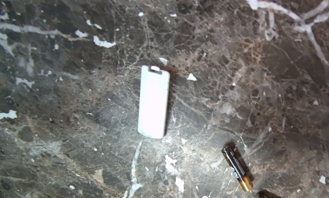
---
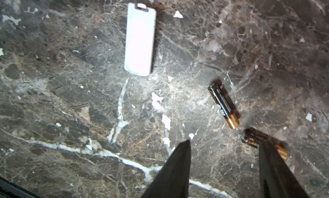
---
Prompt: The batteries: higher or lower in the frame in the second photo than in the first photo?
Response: Higher.

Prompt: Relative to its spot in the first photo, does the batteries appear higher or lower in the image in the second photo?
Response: Higher.

